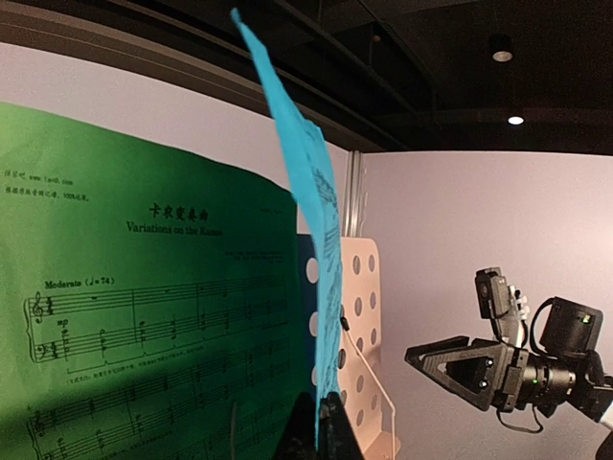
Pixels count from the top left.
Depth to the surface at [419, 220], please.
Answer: 0.79 m
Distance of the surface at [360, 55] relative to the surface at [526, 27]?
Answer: 1.53 m
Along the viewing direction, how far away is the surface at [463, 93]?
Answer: 3.10 m
